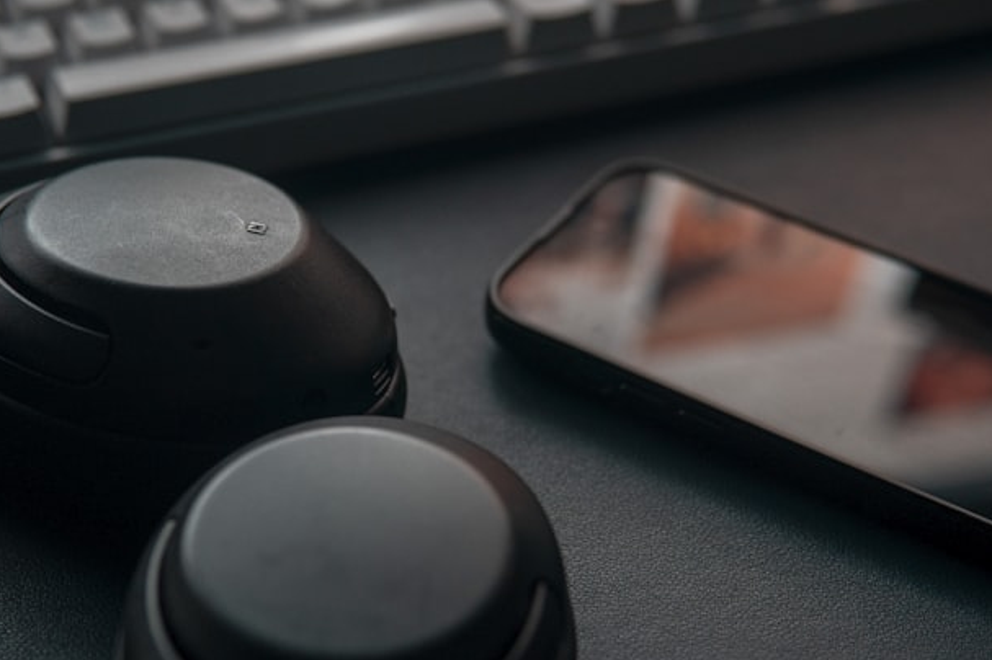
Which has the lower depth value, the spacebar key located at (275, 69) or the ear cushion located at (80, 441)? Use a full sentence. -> For the spacebar key located at (275, 69) versus the ear cushion located at (80, 441), closer to the camera is the ear cushion.
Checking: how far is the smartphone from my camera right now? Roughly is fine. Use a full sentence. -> From the viewpoint of this photo, the smartphone is 21 inches away.
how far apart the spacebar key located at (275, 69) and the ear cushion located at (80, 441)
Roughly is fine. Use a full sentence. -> Measured in 3D, the distance from the spacebar key located at (275, 69) to the ear cushion located at (80, 441) is 5 inches.
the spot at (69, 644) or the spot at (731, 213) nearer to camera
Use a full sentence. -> Between the spot at (731, 213) and the spot at (69, 644), the nearer to the camera turns out to be the spot at (69, 644).
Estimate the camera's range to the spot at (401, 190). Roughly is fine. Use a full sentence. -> The distance from the camera to the spot at (401, 190) is 23 inches.
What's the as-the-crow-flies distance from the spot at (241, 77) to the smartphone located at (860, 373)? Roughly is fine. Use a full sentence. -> As the crow flies, the spot at (241, 77) to the smartphone located at (860, 373) is 6 inches.
